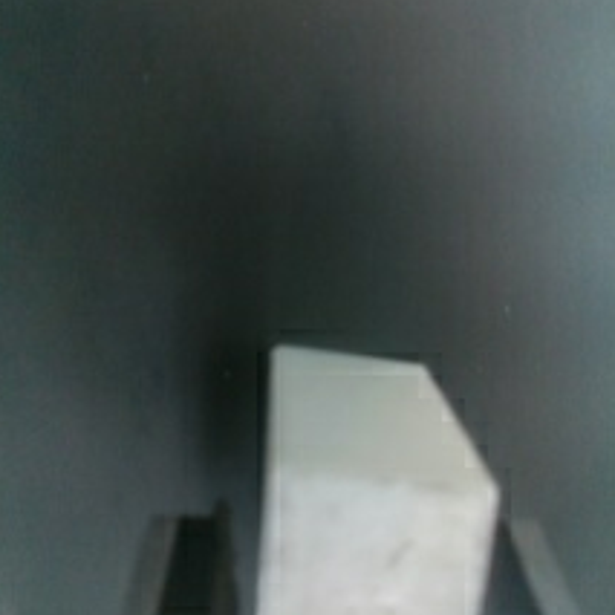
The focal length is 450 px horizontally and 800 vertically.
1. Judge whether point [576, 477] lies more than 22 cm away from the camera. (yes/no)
No.
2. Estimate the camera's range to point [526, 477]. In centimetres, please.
9.5 cm.
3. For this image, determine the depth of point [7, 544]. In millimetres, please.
88 mm.
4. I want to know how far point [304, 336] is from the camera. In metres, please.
0.087 m.
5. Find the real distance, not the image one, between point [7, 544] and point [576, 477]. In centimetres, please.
11.4 cm.
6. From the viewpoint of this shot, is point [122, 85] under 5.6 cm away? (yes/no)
No.
